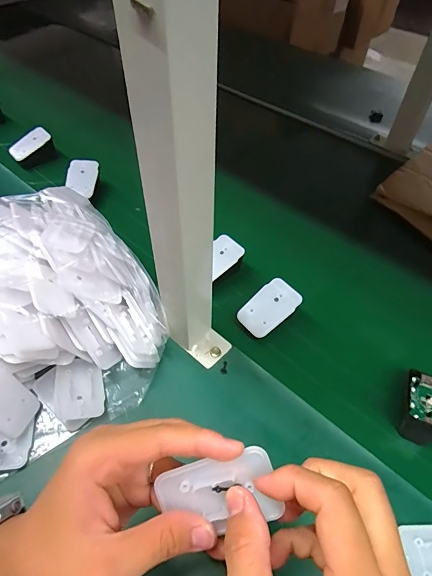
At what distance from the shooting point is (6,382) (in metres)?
0.334

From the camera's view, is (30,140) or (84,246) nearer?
(84,246)

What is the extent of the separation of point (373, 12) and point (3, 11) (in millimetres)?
1437

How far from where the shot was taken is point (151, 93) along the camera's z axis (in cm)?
19.4

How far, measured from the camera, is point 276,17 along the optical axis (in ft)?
3.611

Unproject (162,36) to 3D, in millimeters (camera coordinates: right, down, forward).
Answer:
(-25, -116, 167)

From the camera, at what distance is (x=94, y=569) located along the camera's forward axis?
0.177m

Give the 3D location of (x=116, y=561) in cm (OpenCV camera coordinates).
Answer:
(-4.9, 13.5, 17.9)

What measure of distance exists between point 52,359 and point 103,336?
0.051 metres

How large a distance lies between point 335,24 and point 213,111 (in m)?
1.521

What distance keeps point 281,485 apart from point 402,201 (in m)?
0.506

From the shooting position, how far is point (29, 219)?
0.374 meters

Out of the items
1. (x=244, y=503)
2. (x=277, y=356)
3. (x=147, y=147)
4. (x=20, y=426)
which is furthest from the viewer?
(x=277, y=356)

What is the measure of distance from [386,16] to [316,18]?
0.624m

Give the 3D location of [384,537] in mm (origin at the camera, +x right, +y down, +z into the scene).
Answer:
(78, 116, 169)

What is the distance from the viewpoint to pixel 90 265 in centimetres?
36.0

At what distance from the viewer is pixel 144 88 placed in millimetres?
198

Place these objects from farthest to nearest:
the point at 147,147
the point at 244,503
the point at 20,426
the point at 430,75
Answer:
the point at 430,75 > the point at 20,426 > the point at 147,147 > the point at 244,503

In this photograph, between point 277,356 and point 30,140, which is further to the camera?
point 30,140

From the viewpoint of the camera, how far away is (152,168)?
23.3 cm

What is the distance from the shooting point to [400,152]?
65.7 cm

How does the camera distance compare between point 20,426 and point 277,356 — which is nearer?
point 20,426

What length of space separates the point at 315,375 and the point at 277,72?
3.551 feet
